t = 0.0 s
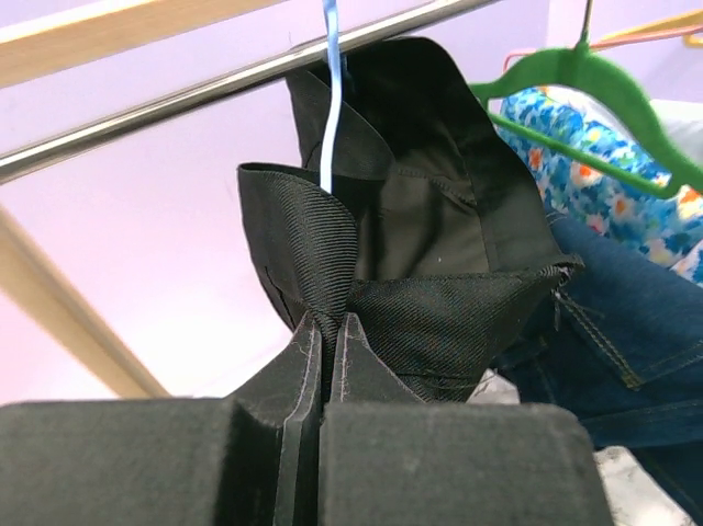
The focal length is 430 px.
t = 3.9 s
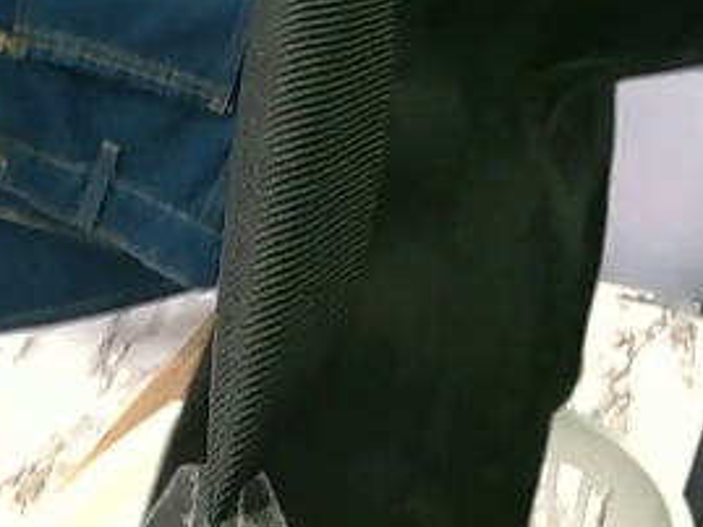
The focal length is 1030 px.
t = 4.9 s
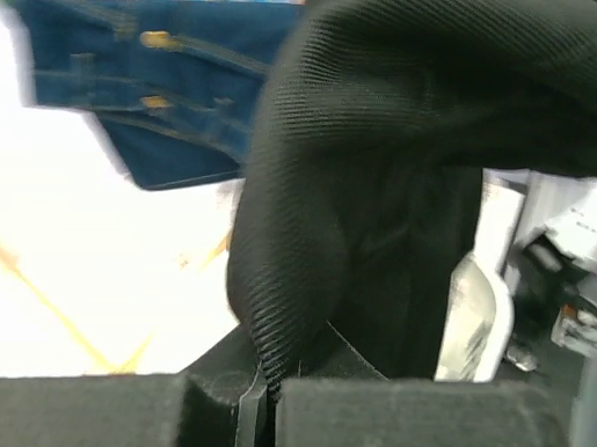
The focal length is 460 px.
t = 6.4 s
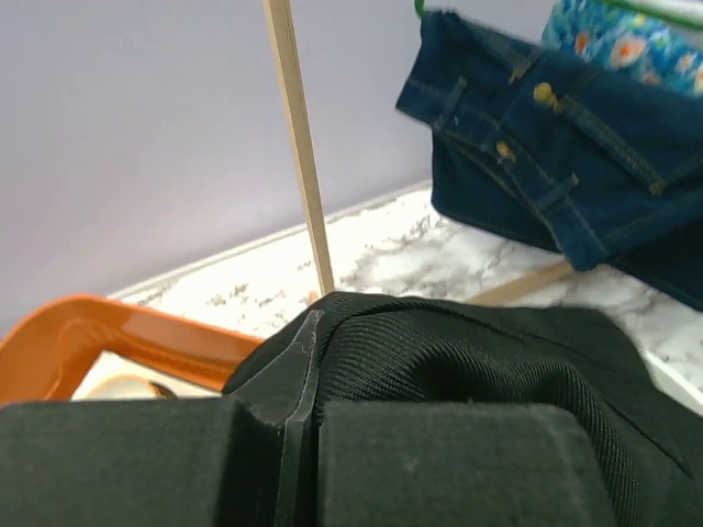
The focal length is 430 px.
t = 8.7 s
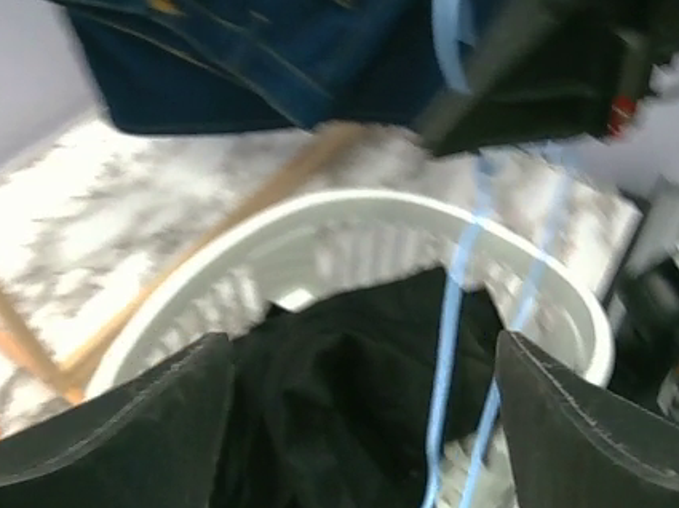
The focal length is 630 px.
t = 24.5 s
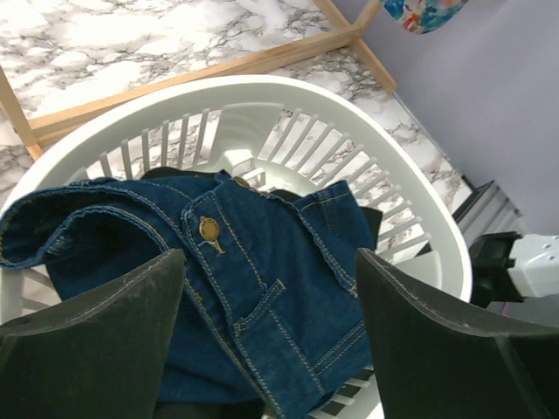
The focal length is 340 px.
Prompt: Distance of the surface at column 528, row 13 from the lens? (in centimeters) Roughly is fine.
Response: 53 centimeters

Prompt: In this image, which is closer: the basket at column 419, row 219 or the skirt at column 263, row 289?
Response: the skirt

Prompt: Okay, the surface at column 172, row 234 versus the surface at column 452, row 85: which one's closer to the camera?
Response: the surface at column 172, row 234

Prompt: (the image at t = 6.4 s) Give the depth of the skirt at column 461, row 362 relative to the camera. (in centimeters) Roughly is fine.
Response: 10 centimeters

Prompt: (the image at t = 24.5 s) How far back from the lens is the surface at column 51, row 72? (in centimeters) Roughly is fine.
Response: 43 centimeters

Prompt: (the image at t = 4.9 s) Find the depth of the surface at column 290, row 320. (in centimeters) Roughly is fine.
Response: 9 centimeters

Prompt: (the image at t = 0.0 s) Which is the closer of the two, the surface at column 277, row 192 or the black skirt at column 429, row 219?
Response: the surface at column 277, row 192

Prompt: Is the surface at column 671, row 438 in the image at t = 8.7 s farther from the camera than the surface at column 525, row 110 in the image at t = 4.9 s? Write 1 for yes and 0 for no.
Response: 0

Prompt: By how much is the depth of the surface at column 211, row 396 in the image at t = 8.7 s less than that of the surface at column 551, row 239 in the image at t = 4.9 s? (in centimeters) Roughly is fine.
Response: 42 centimeters

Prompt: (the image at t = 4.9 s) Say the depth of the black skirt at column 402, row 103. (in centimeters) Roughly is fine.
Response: 10 centimeters

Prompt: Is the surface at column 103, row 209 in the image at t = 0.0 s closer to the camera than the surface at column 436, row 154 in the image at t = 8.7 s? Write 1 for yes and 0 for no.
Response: 0

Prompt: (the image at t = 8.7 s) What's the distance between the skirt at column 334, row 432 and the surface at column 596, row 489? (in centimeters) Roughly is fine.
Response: 37 centimeters

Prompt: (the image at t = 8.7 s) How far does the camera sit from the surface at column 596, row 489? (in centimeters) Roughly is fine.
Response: 7 centimeters

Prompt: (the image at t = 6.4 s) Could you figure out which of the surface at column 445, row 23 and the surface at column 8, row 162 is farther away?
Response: the surface at column 8, row 162

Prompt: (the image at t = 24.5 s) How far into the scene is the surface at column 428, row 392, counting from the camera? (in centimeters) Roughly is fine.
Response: 7 centimeters

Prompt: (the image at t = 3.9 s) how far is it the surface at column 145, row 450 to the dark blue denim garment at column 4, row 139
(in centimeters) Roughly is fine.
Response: 21 centimeters

